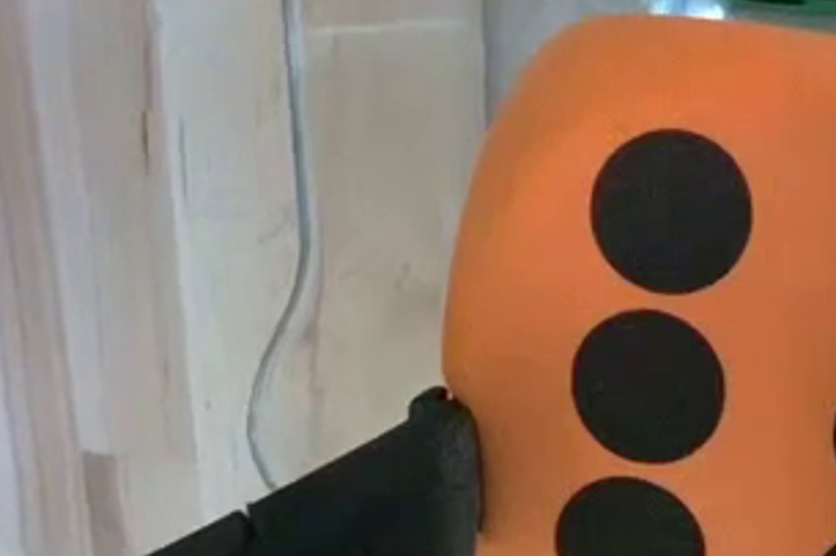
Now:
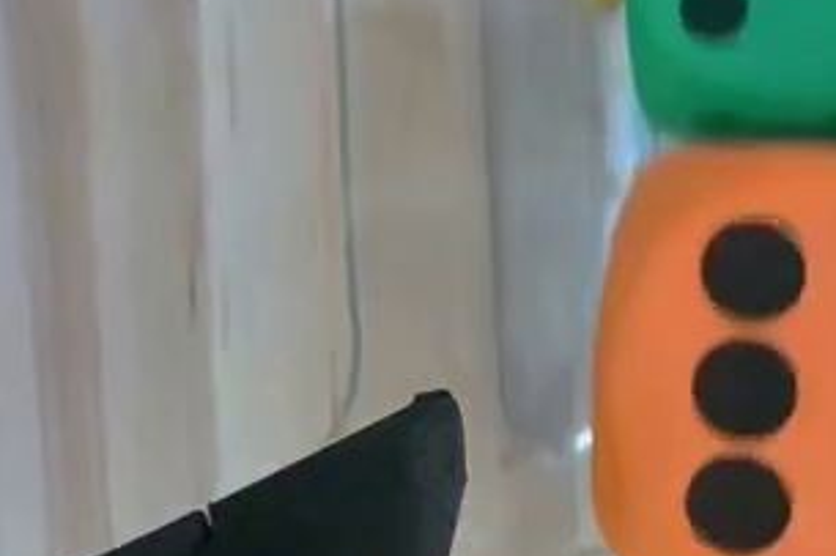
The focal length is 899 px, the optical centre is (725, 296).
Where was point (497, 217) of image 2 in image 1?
[493, 74]
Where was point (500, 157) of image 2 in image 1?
[497, 0]
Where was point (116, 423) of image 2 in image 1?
[72, 280]
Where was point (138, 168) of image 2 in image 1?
out of view
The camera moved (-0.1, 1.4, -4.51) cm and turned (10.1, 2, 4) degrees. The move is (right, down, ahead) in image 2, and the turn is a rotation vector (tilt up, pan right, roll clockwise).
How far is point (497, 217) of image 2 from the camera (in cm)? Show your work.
Same point in image 1: (493, 74)
Lens distortion: small
Corrected for the turn = (493, 74) rotated by (-10.1, -2, -4) degrees = (456, 253)
Disparity in x = 456 - 497 = -41 px
Pixels from centre = 456 - 725 = -269 px
Depth = (focal length × move right - pixels from centre × move ahead) / disparity = (899 × (-0.1) - (-269) × (-4.51)) / (-41) = (-89.9 - 1213.19) / (-41) = -1303.09 / (-41) = 31.8 cm
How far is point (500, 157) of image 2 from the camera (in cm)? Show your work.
Same point in image 1: (497, 0)
Lens distortion: small
Corrected for the turn = (497, 0) rotated by (-10.1, -2, -4) degrees = (459, 183)
Disparity in x = 459 - 500 = -41 px
Pixels from centre = 459 - 725 = -266 px
Depth = (focal length × move right - pixels from centre × move ahead) / disparity = (899 × (-0.1) - (-266) × (-4.51)) / (-41) = (-89.9 - 1199.66) / (-41) = -1289.56 / (-41) = 31.5 cm
